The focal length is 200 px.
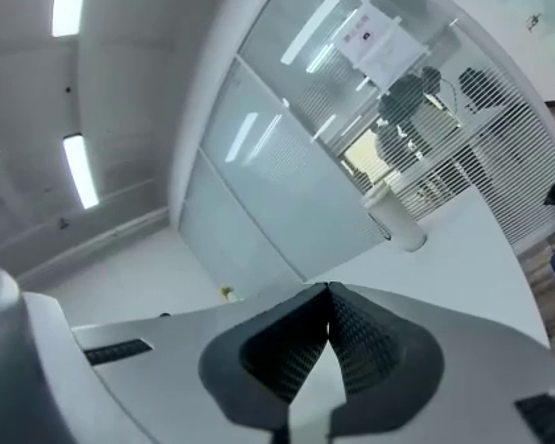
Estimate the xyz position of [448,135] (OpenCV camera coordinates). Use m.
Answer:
(0.836, -0.407, 0.697)

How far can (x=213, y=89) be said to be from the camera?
1.648 meters

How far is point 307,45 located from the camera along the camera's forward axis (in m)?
0.938

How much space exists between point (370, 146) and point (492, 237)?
911mm

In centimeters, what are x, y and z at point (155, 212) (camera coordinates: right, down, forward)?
(-204.5, -10.4, 328.6)

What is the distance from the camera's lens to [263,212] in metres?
1.862

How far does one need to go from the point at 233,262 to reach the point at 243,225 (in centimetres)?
78.3

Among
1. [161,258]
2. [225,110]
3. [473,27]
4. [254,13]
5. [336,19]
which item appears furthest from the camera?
[161,258]

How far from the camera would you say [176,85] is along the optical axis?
1.988 meters

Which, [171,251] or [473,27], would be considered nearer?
[473,27]

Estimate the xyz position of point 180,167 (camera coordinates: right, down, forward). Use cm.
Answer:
(-131.9, -68.2, 260.5)

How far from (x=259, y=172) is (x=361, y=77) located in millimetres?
1085

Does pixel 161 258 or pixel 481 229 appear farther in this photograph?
pixel 161 258

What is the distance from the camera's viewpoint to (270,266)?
2195mm

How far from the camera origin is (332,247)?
1532 millimetres

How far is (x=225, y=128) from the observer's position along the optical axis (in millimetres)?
1734

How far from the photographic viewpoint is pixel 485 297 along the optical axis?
0.180 m

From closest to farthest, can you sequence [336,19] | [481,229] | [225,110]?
[481,229], [336,19], [225,110]

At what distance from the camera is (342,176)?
3.940ft

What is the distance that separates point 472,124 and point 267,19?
1502 millimetres

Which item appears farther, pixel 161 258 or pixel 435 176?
pixel 161 258

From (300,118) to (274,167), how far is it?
454 millimetres

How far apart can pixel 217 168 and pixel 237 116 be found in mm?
639
